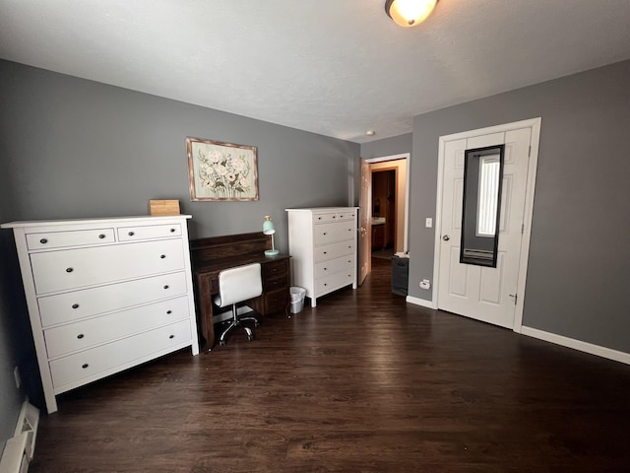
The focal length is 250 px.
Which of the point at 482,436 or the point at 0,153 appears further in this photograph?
the point at 0,153

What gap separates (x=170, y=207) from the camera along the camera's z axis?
2.37m

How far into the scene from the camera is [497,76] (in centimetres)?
220

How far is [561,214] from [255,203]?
3249 mm

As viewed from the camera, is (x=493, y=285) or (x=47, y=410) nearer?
(x=47, y=410)

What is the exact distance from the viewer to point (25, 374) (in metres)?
1.86

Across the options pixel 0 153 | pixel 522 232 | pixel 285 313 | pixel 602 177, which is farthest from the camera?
pixel 285 313

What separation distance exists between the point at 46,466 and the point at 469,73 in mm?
3955

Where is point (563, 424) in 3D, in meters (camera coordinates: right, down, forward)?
(1.57, 1.18, 1.58)

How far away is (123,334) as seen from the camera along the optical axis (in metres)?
2.00

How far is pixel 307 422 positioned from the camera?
1636 millimetres

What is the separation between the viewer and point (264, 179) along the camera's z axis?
3.34m

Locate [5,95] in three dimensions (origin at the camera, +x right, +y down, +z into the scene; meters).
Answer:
(-2.25, -1.03, 1.82)

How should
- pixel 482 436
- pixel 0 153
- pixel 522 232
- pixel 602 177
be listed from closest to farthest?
pixel 482 436 < pixel 0 153 < pixel 602 177 < pixel 522 232

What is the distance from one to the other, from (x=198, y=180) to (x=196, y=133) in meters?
0.50

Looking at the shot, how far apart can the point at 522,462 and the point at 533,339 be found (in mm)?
1654

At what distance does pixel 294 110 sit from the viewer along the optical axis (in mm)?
2926

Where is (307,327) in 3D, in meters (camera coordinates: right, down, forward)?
(-0.09, 1.06, 2.90)

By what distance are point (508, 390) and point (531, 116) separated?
2465 mm

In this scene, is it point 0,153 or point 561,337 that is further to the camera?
point 561,337

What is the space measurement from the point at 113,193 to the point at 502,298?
407cm

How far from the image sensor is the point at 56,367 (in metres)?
1.75

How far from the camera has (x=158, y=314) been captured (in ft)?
7.10
